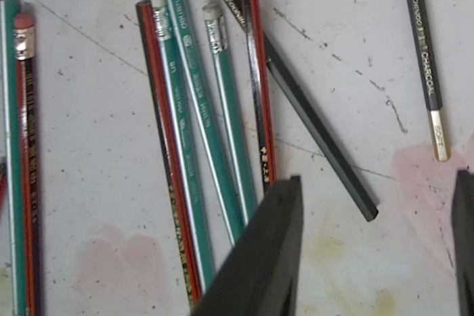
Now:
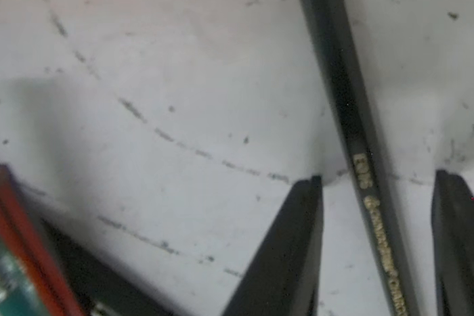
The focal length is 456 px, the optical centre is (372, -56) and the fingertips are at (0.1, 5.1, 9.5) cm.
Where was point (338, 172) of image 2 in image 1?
out of view
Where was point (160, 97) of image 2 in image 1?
out of view
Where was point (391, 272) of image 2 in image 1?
[423, 46]
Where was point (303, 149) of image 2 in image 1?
out of view
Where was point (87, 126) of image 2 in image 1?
out of view
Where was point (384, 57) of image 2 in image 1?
out of view
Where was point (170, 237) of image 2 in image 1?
[306, 26]
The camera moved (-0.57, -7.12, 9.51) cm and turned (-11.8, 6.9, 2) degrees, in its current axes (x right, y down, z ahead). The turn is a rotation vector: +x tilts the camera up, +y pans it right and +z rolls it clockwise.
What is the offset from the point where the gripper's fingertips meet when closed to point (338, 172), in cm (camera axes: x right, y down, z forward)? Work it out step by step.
Same point in image 1: out of view, so can't triangulate
Depth: about 10.2 cm
Right of the camera: about -0.8 cm
Down from the camera: about 4.8 cm
From the fingertips = (right, down, depth) - fingertips = (-0.8, 4.8, 10.2) - (0.1, 5.1, 9.5) = (-0.9, -0.3, 0.7) cm
Between the fingers? maybe
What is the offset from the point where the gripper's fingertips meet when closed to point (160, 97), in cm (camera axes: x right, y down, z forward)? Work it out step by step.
Same point in image 1: out of view, so can't triangulate
Depth: about 9.1 cm
Right of the camera: about -4.3 cm
Down from the camera: about 2.9 cm
From the fingertips = (right, down, depth) - fingertips = (-4.3, 2.9, 9.1) - (0.1, 5.1, 9.5) = (-4.4, -2.2, -0.4) cm
Between the fingers? no
